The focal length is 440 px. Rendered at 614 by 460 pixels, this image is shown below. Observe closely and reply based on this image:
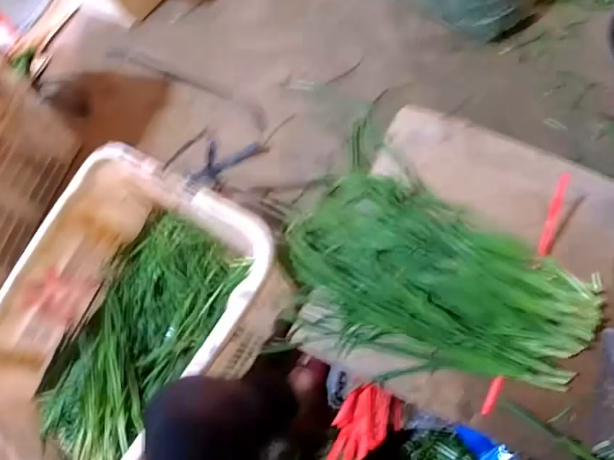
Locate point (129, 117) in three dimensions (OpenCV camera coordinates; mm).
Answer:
(-569, -368, 1320)

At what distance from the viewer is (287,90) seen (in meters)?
1.252

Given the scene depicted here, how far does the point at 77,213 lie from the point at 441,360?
0.731 metres

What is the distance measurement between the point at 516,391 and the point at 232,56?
124.8cm

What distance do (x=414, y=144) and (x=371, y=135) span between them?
1.294 feet

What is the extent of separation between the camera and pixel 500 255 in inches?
22.26

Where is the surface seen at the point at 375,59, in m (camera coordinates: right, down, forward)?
(0.210, -0.481, 1.193)

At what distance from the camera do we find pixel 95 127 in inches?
52.75

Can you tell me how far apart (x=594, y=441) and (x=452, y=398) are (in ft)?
0.791

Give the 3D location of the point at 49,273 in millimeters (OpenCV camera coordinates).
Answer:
(-544, 99, 827)

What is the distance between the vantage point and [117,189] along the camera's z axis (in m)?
0.862

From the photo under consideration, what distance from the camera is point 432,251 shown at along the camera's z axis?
58.3cm

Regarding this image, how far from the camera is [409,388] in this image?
0.579 metres

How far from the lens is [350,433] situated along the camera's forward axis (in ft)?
1.810

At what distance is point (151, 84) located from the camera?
139.4 centimetres

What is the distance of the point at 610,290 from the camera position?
1.826 ft
